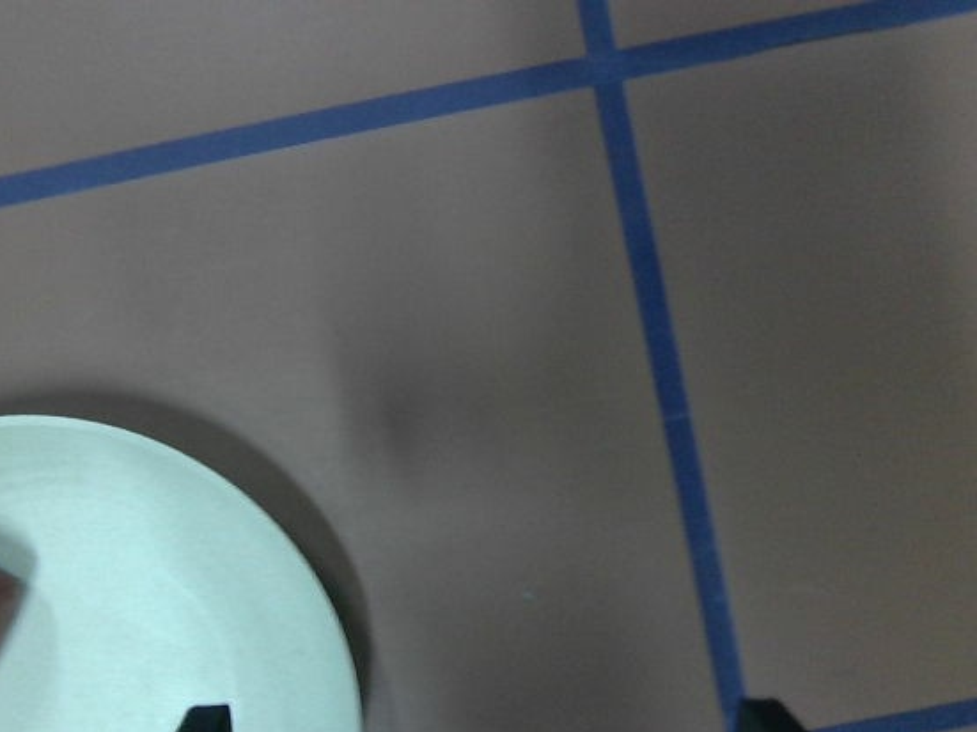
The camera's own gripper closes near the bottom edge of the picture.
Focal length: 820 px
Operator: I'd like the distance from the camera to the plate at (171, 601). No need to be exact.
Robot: Estimated at 28 cm.
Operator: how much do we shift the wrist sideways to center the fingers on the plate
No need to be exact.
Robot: Approximately 10 cm to the left.
